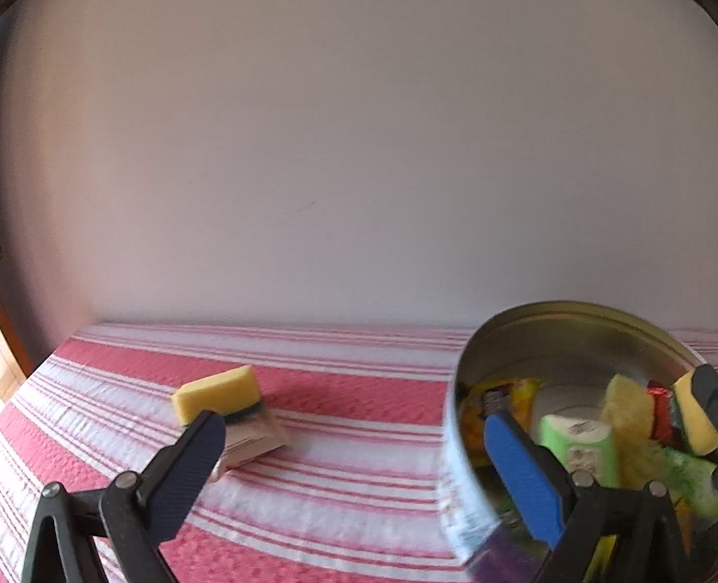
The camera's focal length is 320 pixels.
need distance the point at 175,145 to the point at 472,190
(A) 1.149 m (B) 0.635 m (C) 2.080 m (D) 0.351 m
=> D
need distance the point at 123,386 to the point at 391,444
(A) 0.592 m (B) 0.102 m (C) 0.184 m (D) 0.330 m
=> D
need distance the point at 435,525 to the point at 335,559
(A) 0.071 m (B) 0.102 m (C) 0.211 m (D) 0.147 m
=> A
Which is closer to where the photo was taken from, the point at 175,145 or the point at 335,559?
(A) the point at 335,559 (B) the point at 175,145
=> A
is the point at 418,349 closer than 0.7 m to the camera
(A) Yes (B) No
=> A
